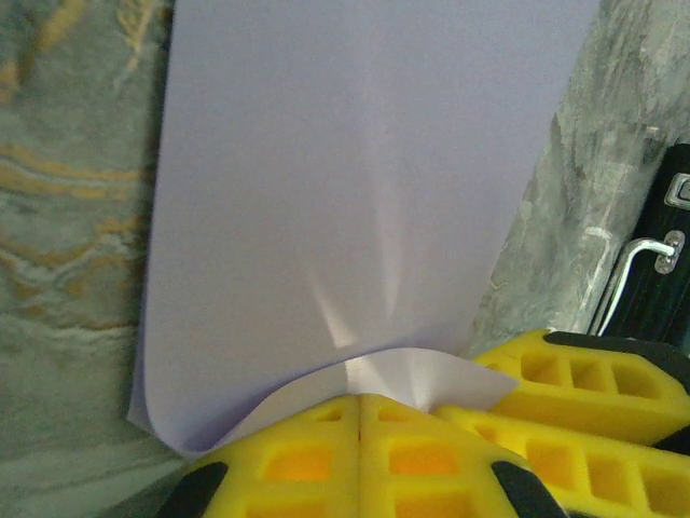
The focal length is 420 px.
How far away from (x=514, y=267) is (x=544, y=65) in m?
0.067

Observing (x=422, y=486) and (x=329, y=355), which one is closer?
(x=422, y=486)

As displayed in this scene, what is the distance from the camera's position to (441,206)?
95mm

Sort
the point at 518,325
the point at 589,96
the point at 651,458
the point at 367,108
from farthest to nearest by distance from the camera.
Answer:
the point at 518,325, the point at 589,96, the point at 651,458, the point at 367,108

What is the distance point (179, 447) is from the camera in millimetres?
60

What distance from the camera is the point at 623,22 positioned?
6.06 inches

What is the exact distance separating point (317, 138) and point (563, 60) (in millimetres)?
97

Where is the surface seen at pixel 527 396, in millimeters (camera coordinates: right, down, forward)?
(46, 35, 109)

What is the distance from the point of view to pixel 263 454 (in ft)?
0.219

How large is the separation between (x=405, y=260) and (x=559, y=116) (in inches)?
3.32

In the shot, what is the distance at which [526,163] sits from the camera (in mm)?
126

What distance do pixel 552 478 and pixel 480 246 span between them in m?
0.059

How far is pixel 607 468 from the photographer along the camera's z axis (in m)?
0.087

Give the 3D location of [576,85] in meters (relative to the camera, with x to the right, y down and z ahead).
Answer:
(0.075, -0.057, 0.138)

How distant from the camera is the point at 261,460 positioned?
65mm

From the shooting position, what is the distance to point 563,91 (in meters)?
0.130

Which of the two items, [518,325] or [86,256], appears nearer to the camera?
[86,256]
